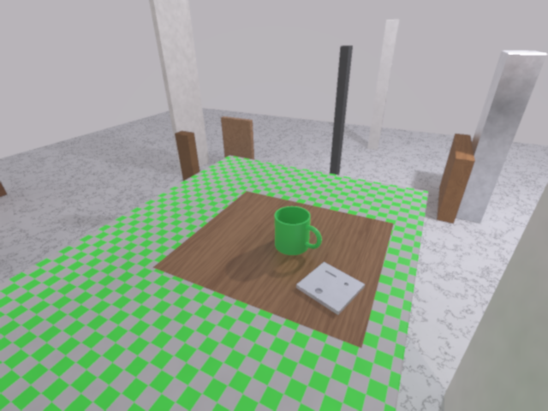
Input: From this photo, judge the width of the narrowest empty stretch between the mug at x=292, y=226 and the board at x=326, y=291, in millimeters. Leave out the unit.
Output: 32
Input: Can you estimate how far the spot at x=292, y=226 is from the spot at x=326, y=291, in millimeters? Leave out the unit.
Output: 145
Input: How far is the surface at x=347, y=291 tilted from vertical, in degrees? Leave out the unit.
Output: 90
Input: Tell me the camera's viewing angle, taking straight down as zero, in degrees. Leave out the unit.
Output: 60
